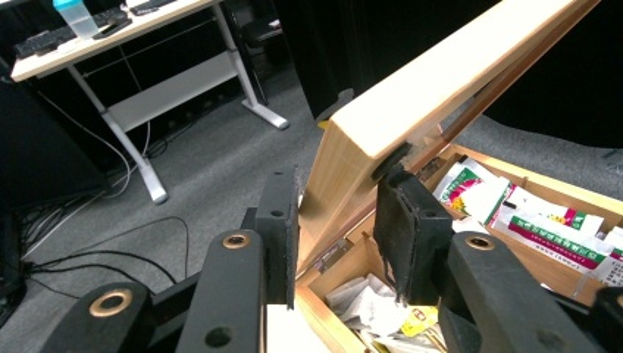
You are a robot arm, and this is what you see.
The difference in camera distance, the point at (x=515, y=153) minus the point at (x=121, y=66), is -0.27m.
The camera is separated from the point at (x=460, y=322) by 0.07m.
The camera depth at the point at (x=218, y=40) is 1.73m.
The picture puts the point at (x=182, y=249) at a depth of 1.28m.
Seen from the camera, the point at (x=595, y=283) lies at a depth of 0.21m.
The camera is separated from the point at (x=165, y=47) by 1.59m.
